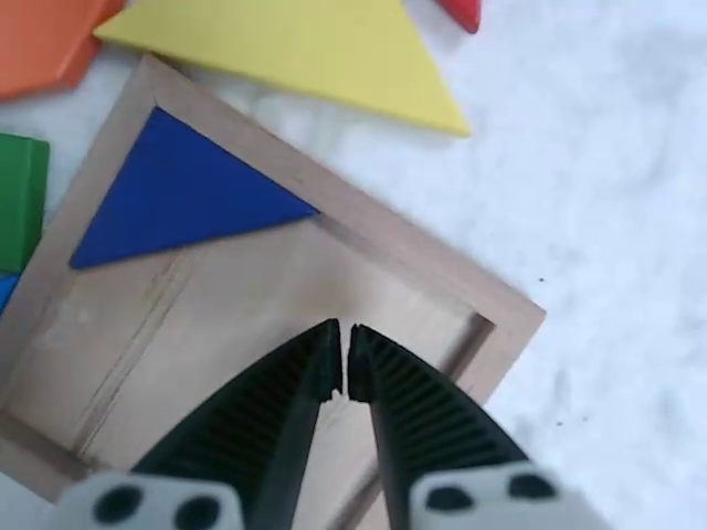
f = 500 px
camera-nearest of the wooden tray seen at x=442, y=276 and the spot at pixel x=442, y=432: The spot at pixel x=442, y=432
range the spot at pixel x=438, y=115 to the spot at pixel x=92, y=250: 9.8 cm
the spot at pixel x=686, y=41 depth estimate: 12.7 cm
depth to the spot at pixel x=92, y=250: 13.6 cm
